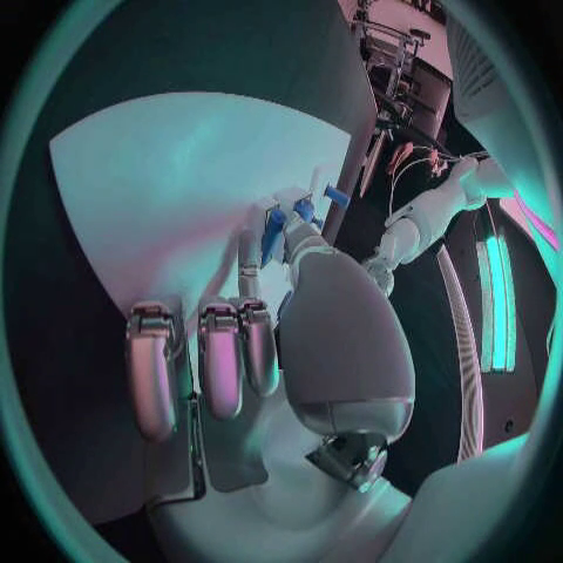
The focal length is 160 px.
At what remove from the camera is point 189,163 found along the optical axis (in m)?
0.065

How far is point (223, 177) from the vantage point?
0.087 metres

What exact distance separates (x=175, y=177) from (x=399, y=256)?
1.487 feet

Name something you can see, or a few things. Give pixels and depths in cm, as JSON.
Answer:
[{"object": "peg", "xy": [309, 211], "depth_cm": 14.8}]

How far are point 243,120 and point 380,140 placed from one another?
5.859 feet

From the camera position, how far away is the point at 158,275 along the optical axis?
7.7 centimetres

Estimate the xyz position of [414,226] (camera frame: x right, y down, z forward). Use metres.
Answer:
(0.365, -0.116, 0.316)

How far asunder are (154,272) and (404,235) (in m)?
0.478

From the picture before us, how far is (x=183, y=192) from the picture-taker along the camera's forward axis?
0.070m

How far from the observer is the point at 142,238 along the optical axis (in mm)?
61

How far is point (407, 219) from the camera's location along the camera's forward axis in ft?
1.088

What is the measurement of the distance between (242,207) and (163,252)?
6.3 centimetres

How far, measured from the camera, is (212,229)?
0.100 metres

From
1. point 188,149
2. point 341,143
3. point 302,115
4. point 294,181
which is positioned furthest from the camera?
point 341,143

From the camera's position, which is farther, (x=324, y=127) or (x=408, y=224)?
(x=408, y=224)

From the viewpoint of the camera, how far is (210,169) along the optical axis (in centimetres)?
7.7

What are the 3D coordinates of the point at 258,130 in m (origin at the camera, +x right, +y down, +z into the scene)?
(-0.013, -0.083, 0.089)

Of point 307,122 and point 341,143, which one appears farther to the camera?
point 341,143
